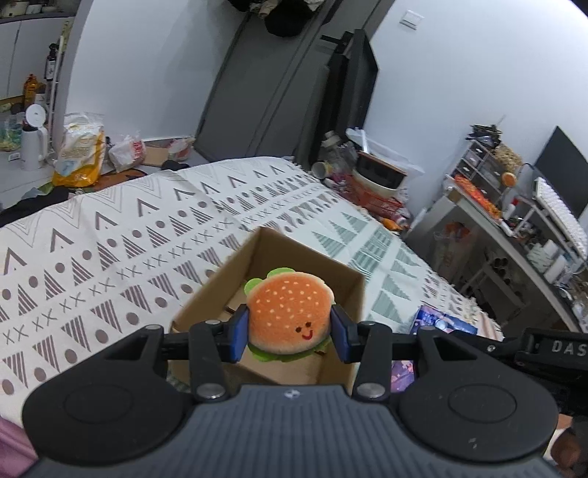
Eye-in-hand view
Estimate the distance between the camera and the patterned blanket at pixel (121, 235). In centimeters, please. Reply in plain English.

In this image, the depth of the patterned blanket at pixel (121, 235) is roughly 34.2 cm.

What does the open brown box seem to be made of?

Cardboard

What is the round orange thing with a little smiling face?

It is a soft toy that looks like a burger.

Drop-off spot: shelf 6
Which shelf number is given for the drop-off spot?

The drop-off spot is shelf 6.

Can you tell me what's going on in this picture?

A black two-jawed gripper is around a smiling burger plush in front of an open box on a white patterned cloth, with a cluttered room behind.

